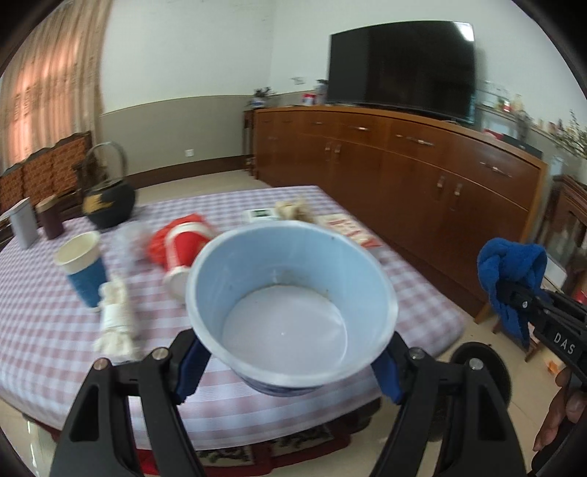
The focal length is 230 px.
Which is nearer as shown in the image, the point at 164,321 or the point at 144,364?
the point at 144,364

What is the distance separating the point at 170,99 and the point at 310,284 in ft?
8.761

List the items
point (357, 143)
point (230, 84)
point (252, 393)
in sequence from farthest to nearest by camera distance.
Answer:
1. point (230, 84)
2. point (357, 143)
3. point (252, 393)

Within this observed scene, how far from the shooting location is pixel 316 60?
1561 millimetres

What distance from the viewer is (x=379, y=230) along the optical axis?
3.769ft

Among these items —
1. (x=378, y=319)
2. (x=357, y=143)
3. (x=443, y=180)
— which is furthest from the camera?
(x=357, y=143)

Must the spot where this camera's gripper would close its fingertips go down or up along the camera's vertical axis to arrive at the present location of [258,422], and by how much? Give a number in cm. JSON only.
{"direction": "down", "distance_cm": 10.3}

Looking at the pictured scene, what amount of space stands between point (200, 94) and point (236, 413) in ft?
9.028

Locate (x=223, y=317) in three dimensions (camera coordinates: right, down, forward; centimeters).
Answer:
(-3.3, 3.4, 10.8)

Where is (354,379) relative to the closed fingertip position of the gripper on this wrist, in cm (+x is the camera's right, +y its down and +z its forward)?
(5.9, 7.8, 3.5)

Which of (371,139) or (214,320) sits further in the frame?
(371,139)

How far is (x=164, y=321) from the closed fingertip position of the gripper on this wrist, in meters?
0.159

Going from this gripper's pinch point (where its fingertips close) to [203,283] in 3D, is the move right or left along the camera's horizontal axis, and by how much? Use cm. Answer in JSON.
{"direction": "left", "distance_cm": 3.4}

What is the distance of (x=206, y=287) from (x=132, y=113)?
2673 mm

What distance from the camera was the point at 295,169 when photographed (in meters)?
1.658

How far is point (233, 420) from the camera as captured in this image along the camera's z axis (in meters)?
0.135

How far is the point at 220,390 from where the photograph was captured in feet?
0.495

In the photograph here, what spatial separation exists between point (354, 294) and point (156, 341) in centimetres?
19.5

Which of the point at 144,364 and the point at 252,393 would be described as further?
the point at 252,393

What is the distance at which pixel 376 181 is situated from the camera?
1072 mm

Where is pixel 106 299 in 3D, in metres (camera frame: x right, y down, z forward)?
(-0.186, 0.051, 0.171)

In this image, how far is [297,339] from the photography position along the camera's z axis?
0.106 m

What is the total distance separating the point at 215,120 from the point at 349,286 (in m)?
2.698

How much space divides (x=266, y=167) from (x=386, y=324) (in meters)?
2.148

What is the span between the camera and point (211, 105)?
6.721 ft

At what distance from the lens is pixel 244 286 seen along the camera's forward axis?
11.9cm

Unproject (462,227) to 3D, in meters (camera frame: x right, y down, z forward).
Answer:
(0.742, -0.096, 0.731)
